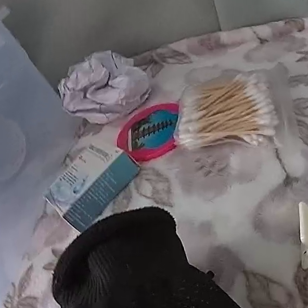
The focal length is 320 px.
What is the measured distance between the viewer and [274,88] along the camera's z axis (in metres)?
0.237

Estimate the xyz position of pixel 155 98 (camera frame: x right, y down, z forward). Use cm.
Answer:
(0.3, -5.9, 33.1)

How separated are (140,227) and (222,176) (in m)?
0.096

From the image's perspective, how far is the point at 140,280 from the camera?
12.0 cm

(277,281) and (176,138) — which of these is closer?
(277,281)

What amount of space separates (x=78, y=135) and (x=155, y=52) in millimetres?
138

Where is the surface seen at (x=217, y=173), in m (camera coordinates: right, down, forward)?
(0.045, 0.012, 0.226)

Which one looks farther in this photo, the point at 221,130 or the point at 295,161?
the point at 221,130

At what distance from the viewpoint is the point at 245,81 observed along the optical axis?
245 mm

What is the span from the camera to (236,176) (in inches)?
8.49

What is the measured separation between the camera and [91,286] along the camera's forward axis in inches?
4.89

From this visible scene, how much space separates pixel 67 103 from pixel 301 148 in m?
0.227

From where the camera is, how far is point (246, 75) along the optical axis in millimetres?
249

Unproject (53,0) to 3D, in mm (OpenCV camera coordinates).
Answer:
(-107, -188, 334)

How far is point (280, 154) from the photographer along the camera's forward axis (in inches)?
8.35

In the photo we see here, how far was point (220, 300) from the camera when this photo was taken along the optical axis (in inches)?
4.70

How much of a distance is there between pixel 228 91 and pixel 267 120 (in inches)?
1.74

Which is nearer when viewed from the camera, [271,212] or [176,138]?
[271,212]

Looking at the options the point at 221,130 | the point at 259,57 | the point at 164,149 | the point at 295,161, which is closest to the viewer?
the point at 295,161

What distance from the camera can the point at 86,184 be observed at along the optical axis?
0.241m

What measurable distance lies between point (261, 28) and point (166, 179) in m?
0.209

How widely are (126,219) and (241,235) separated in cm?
7.9

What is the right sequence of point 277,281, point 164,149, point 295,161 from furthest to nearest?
point 164,149 > point 295,161 > point 277,281
